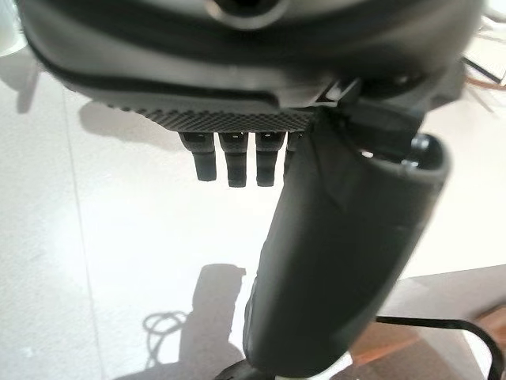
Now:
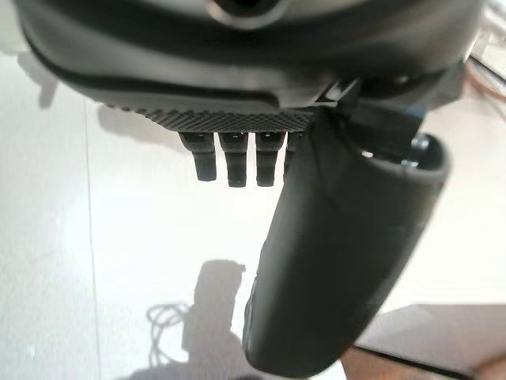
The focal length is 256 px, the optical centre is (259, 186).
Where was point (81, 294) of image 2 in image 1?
[76, 292]
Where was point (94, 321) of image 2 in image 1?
[91, 318]
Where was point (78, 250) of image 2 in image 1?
[69, 250]
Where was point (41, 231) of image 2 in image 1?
[29, 234]
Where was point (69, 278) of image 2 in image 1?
[62, 277]
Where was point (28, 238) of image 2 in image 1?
[17, 242]
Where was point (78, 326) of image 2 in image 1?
[75, 324]
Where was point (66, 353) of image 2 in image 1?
[65, 351]
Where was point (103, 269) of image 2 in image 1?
[97, 266]
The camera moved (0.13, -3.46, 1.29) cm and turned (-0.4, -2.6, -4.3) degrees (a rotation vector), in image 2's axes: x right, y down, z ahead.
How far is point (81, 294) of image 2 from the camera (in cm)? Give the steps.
Same point in image 1: (76, 292)
Lens distortion: small
Without the rotation = (76, 292) rotated by (0.4, 2.6, 4.3) degrees = (86, 274)
Shift in y = 274 - 294 = -20 px
Pixels from centre = 274 - 186 = 88 px
Depth = (focal length * move down - pixels from centre * move ahead) / shift = (256 * (-3.46) - 88 * 1.29) / (-20) = (-885.76 - 113.52) / (-20) = -999.28 / (-20) = 50.0 cm
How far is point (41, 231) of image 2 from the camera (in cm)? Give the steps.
Same point in image 1: (29, 234)
Lens distortion: small
Without the rotation = (29, 234) rotated by (0.4, 2.6, 4.3) degrees = (47, 214)
Shift in y = 214 - 231 = -17 px
Pixels from centre = 214 - 186 = 28 px
Depth = (focal length * move down - pixels from centre * move ahead) / shift = (256 * (-3.46) - 28 * 1.29) / (-17) = (-885.76 - 36.12) / (-17) = -921.88 / (-17) = 54.2 cm
